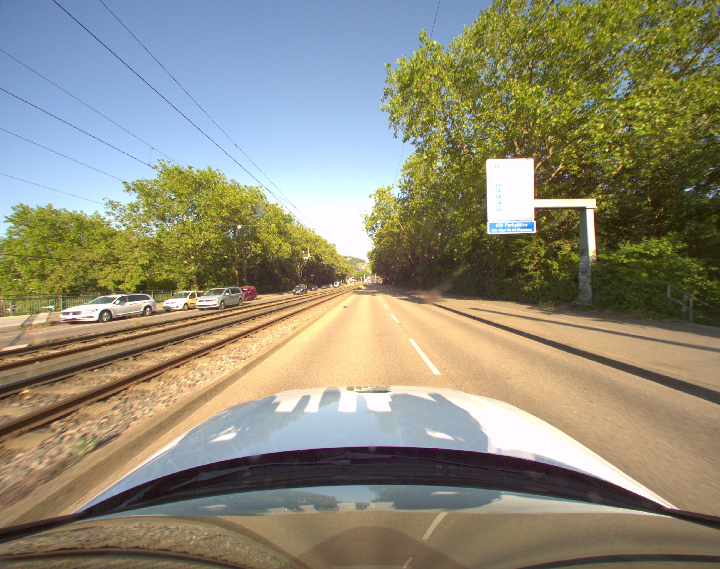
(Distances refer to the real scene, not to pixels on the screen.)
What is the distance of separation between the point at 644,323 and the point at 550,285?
214 inches

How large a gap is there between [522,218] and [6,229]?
6618 cm

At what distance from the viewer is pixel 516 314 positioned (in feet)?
35.0

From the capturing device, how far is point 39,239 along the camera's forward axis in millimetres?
40829

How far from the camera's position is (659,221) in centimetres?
1347

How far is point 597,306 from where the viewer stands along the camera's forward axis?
34.6ft

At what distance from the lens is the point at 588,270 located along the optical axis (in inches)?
446

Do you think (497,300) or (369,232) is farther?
(369,232)

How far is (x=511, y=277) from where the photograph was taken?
697 inches

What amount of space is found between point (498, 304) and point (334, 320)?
902 cm

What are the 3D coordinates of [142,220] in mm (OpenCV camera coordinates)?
(-23593, -6556, 28625)

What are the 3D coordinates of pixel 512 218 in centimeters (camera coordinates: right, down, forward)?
(618, -267, 1129)

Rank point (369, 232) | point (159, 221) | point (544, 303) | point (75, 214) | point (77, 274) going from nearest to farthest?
point (544, 303) < point (77, 274) < point (159, 221) < point (369, 232) < point (75, 214)

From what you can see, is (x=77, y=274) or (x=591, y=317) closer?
(x=591, y=317)

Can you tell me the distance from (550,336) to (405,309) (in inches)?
346

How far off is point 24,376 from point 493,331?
10.2 metres

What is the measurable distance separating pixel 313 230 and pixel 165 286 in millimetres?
50613

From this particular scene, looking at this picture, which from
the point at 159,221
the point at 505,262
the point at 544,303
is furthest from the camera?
the point at 159,221

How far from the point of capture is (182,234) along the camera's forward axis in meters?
33.9

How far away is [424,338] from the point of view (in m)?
7.25

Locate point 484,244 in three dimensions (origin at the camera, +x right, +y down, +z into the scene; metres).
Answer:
(9.34, -2.95, 21.11)

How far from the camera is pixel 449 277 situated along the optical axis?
31.0 m

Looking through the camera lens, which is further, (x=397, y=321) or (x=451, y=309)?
(x=451, y=309)
